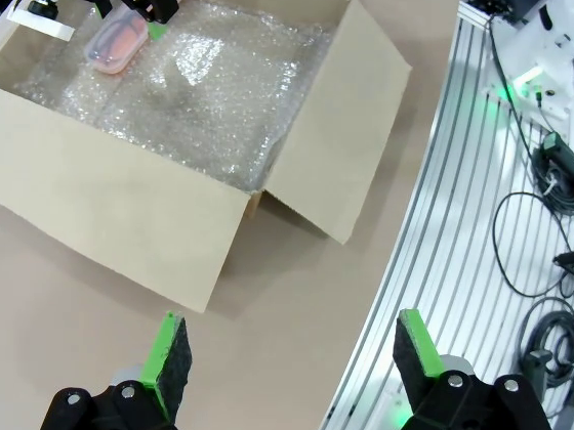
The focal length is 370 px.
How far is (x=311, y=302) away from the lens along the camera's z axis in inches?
15.50

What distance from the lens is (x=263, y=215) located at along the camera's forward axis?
406 mm

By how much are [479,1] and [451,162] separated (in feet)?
2.228

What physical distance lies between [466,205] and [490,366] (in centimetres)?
28.9

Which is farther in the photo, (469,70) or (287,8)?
(469,70)

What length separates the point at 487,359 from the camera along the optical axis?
0.549 metres

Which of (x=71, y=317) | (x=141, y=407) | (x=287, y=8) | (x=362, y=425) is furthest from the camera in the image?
(x=362, y=425)

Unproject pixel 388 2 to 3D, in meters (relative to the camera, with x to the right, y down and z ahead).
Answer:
(0.156, -0.320, 0.483)

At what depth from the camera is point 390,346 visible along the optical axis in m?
0.540

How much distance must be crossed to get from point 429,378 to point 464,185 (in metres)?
0.584

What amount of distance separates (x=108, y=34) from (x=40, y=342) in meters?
0.385

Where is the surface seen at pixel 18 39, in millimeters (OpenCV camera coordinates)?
(-327, -218, 334)

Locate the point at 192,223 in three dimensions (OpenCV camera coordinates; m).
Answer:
(-0.083, 0.008, 0.318)

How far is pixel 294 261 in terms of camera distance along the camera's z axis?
1.313 ft

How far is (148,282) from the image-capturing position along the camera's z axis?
1.118 feet

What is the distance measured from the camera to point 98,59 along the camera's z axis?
38.7cm

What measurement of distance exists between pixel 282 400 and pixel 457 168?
0.483 meters

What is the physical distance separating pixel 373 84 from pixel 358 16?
0.252 feet

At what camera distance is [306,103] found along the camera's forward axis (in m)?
0.320

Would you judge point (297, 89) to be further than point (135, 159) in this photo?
Yes

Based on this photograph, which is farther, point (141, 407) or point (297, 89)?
point (297, 89)

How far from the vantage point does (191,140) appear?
0.405 m

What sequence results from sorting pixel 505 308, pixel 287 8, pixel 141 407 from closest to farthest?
pixel 141 407, pixel 287 8, pixel 505 308
